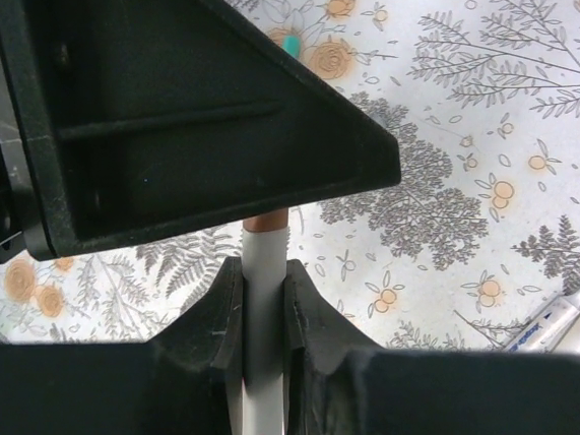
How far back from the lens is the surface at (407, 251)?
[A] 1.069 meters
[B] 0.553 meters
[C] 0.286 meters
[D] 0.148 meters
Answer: [C] 0.286 meters
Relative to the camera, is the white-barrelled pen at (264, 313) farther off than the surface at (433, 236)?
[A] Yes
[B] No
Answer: [B] No
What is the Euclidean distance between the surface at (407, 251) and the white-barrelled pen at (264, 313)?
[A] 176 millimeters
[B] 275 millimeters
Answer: [A] 176 millimeters
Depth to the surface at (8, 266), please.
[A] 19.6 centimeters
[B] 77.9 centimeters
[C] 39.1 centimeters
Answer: [C] 39.1 centimeters
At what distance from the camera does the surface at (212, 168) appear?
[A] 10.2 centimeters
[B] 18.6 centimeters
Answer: [A] 10.2 centimeters
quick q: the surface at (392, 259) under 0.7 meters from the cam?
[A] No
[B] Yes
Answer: [B] Yes
